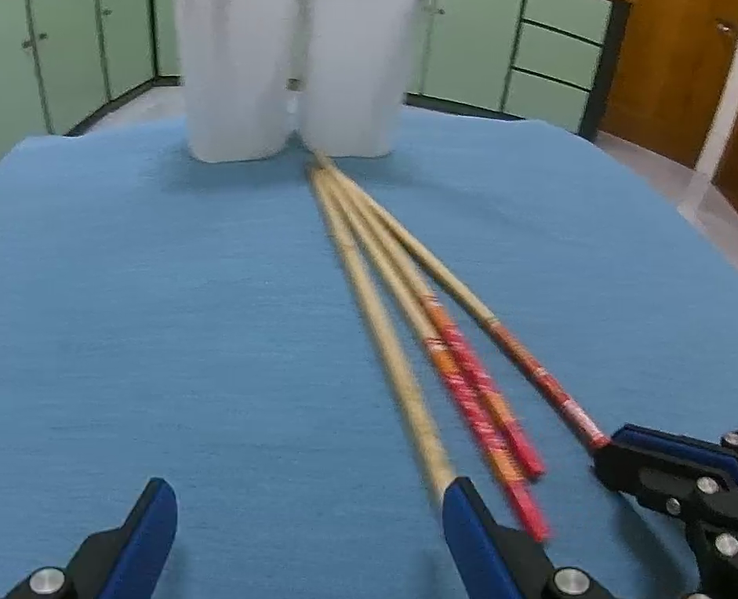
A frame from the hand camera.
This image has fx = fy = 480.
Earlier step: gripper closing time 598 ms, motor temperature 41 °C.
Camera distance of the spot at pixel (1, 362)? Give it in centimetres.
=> 15.5
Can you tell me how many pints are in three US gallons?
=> There are 24 US pints in three US gallons.
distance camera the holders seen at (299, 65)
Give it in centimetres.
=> 27.0
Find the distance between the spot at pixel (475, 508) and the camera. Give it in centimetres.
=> 9.8
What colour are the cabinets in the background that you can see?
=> Pale green
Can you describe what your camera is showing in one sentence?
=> Four thin wooden sticks lie on a cloth-covered table in front of two white containers, with gripper fingers at the bottom edge and cabinets in the background.
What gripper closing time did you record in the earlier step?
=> 598 ms
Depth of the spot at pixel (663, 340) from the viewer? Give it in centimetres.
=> 22.1
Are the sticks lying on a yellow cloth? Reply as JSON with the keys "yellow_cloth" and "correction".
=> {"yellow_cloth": false, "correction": "The cloth under the sticks is blue."}
